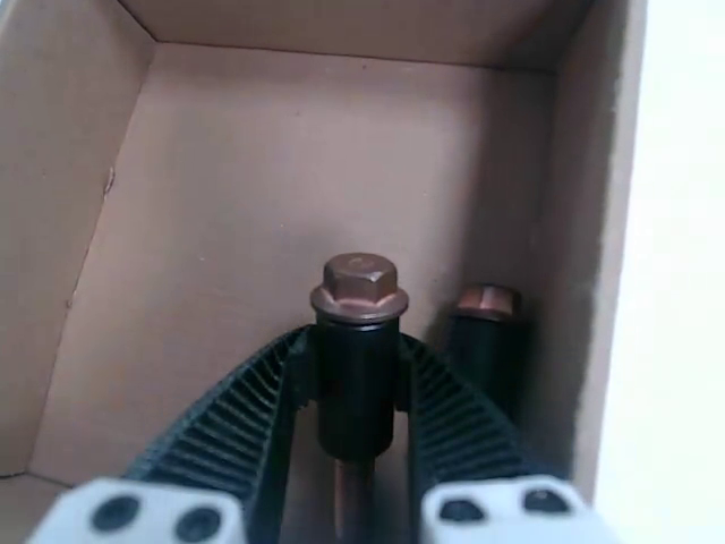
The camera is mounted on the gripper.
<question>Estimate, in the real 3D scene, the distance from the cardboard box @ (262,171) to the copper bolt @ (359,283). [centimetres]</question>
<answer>It's about 7 cm.</answer>
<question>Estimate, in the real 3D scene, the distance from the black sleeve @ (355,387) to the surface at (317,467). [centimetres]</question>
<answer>It's about 4 cm.</answer>
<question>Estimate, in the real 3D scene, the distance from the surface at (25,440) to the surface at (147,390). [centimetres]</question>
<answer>It's about 4 cm.</answer>
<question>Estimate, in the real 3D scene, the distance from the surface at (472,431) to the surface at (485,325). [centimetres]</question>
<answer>It's about 4 cm.</answer>
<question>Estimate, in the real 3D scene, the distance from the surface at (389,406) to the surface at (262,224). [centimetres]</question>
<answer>It's about 7 cm.</answer>
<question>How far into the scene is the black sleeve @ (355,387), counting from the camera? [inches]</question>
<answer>The depth is 5 in.</answer>
